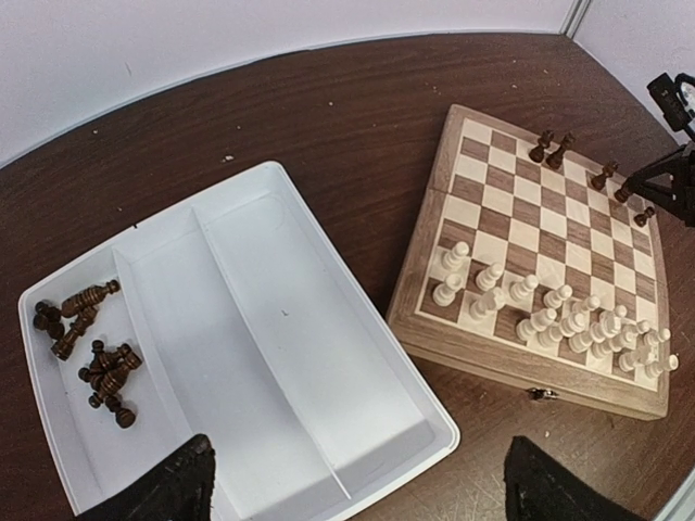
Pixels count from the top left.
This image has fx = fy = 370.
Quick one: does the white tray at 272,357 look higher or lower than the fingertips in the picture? higher
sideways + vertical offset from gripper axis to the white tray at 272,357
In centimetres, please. left: 6.8, then down: 8.3
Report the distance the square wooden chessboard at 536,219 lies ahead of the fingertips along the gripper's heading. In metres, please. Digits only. 0.249
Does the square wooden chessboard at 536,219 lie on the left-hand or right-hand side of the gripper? right
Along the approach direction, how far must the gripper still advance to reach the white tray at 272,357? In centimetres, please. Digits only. 15.3
